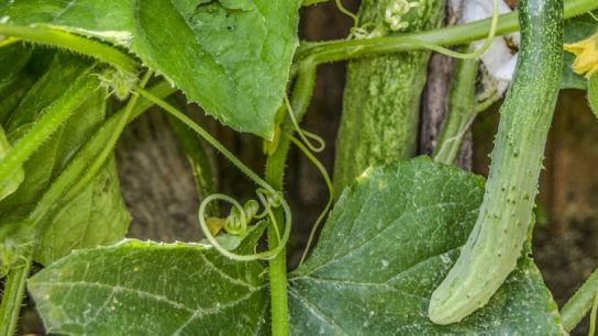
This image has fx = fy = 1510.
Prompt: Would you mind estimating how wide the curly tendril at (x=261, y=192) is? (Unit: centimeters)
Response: 4.1 cm or so.

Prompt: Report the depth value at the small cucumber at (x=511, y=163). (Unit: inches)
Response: Its depth is about 30.5 in.

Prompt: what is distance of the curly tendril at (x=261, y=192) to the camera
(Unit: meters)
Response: About 0.880 m from the camera.

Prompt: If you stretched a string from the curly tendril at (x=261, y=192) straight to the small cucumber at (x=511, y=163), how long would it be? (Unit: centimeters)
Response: Estimated: 17.2 cm.

